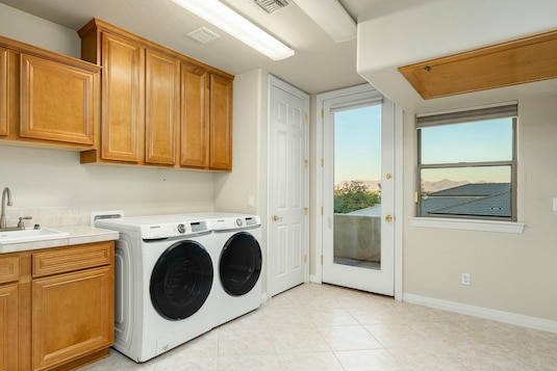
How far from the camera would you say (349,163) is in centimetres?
396

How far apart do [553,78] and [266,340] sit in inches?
117

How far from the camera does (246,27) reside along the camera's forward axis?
2373 mm

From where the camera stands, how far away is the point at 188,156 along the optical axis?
9.76 feet

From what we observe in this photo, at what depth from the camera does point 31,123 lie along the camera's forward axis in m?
1.96

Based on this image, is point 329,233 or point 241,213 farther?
point 329,233

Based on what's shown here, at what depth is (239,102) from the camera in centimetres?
345

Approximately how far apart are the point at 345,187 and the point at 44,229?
3154mm

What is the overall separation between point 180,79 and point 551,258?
368 cm

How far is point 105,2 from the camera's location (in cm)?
208

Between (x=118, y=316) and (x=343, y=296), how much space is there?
2394 millimetres

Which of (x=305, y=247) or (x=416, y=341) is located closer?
(x=416, y=341)

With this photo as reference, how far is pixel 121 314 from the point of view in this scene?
222cm

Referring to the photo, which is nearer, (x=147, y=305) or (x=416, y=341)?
(x=147, y=305)

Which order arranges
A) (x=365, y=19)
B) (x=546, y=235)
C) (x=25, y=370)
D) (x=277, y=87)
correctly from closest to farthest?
1. (x=25, y=370)
2. (x=365, y=19)
3. (x=546, y=235)
4. (x=277, y=87)

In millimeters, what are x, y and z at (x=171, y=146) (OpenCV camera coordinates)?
(-1007, -370, 2815)

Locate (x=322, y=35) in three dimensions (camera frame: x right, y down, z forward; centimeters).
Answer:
(36, -125, 261)

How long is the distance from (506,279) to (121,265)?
134 inches

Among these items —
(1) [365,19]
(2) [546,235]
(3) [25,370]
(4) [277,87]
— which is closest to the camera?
(3) [25,370]

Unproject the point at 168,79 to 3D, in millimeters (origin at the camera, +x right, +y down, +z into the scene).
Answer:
(-1022, -979, 2779)

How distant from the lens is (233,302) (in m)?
2.81

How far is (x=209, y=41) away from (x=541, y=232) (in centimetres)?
335

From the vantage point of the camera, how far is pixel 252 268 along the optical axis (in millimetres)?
3019
